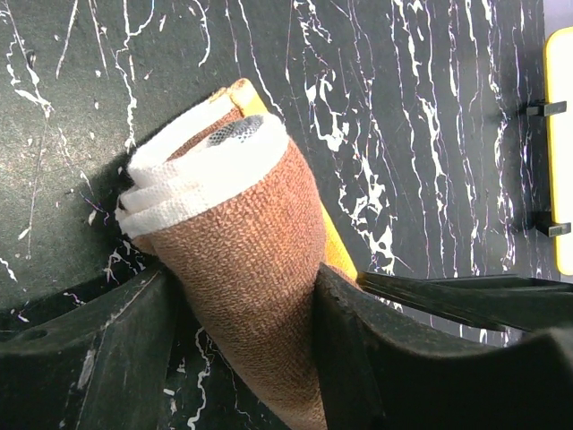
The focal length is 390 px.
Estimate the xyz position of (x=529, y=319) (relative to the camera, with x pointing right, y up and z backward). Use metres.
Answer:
(0.079, -0.034, -0.134)

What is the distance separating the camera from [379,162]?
26.0 centimetres

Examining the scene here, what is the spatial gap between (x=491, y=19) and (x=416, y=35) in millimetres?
181

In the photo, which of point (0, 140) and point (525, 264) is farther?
point (525, 264)

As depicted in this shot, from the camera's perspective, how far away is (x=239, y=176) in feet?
0.363

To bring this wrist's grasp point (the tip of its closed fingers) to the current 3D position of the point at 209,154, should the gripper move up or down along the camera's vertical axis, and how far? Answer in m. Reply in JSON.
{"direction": "up", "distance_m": 0.038}

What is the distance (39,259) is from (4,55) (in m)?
0.062

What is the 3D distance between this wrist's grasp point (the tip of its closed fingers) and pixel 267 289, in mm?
30

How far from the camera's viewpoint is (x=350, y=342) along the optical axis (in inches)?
3.46

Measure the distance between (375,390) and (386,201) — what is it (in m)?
0.205

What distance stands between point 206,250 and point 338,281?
1.59 inches

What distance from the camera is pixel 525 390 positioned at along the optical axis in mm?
40

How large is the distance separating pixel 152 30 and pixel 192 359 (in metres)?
0.131

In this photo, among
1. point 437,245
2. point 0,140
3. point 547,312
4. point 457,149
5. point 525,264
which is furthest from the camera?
point 525,264

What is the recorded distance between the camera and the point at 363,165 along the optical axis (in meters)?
0.247

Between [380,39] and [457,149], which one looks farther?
[457,149]

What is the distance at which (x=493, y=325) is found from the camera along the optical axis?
0.140 meters

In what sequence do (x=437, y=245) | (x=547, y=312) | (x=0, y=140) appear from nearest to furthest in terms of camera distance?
(x=0, y=140)
(x=547, y=312)
(x=437, y=245)

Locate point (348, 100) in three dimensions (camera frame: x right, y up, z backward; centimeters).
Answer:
(3.6, 6.8, -23.5)

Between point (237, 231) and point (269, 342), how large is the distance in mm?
41

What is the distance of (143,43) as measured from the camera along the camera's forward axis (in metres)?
0.140

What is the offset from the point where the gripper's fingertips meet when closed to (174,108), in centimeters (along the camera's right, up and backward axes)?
(-2.6, 6.2, -0.1)

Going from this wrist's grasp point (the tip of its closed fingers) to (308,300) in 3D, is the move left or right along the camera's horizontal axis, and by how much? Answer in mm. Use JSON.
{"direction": "right", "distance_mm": 25}

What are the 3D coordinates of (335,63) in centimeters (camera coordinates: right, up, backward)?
(2.7, 8.7, -22.6)

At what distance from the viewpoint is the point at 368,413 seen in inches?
2.97

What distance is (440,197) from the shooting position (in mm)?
330

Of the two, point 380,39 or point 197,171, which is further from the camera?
point 380,39
